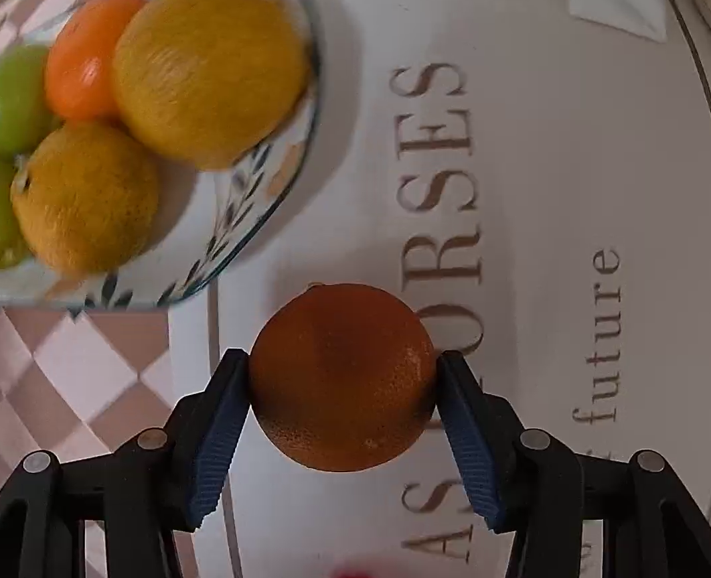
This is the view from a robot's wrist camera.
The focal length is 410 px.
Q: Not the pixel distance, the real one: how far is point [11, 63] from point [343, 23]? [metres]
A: 0.159 m.
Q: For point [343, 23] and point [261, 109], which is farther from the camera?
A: Point [343, 23].
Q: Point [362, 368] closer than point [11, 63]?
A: Yes.
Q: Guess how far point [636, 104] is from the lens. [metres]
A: 0.129 m.
